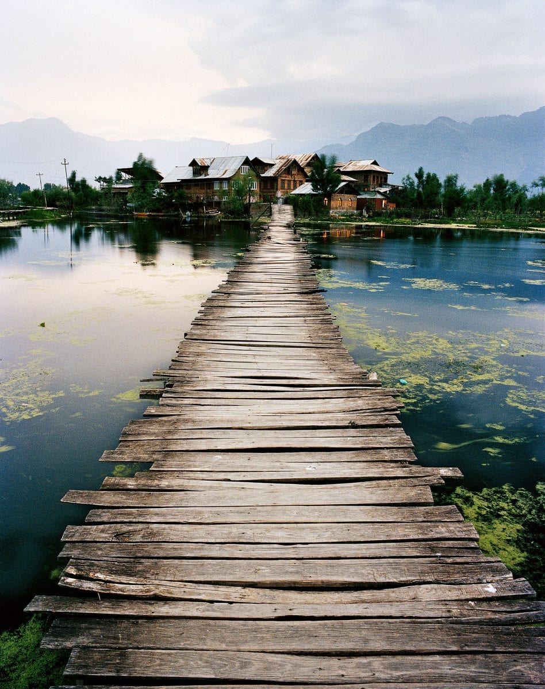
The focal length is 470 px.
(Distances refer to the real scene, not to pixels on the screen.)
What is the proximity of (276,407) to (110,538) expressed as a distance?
8.37 ft

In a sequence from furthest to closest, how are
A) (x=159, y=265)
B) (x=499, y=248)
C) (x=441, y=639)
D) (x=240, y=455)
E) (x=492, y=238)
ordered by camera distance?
(x=492, y=238) > (x=499, y=248) > (x=159, y=265) > (x=240, y=455) > (x=441, y=639)

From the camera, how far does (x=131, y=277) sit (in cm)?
2116

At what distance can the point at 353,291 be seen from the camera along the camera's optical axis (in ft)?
60.2

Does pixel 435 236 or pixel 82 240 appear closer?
pixel 82 240

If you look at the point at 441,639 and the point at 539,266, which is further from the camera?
the point at 539,266

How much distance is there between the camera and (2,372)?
912 centimetres

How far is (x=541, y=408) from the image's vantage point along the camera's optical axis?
26.8 feet

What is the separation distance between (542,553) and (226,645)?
3682 mm

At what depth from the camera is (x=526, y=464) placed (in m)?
6.54

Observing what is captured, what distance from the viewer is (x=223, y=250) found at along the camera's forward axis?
1190 inches

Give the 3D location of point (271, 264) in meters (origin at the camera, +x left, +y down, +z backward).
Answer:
(0.05, -2.70, -16.06)

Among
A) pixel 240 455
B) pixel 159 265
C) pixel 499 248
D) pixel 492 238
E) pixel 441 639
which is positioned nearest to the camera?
pixel 441 639

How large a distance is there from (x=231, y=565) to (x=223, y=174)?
6797 centimetres

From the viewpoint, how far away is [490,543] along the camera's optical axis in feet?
15.9

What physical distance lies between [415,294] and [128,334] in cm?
1108

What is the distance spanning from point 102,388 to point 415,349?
7.00 m

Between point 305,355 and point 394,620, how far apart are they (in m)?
4.76

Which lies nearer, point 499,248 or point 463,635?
point 463,635

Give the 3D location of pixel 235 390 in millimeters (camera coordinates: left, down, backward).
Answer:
(473, 583, -6035)

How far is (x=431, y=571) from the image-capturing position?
127 inches

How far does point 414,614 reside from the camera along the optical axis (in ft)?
9.52

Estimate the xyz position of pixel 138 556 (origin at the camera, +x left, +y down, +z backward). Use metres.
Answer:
(0.93, 1.48, -3.29)
